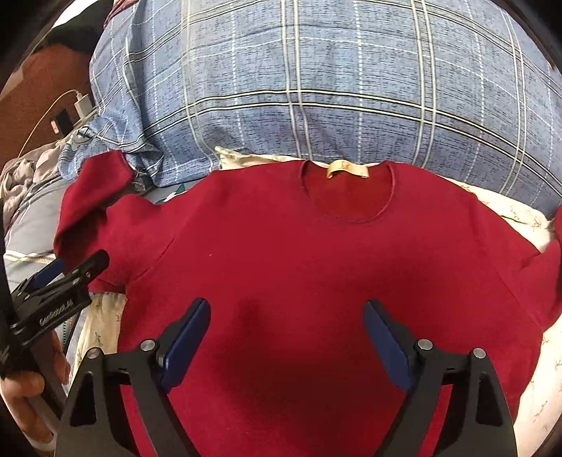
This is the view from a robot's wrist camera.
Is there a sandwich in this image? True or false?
False

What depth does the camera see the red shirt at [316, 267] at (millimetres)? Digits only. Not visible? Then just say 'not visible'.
156

